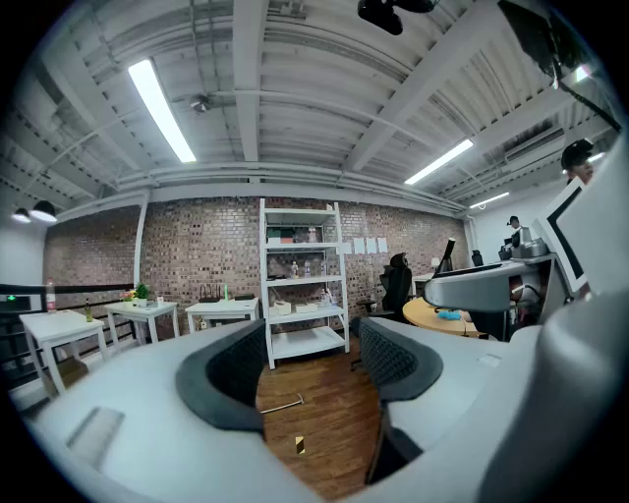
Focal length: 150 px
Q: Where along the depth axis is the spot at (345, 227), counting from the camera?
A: 8.5ft
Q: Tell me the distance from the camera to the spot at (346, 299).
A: 5.7ft
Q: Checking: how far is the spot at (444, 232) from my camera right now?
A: 12.0ft
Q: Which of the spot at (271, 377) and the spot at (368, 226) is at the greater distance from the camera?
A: the spot at (368, 226)
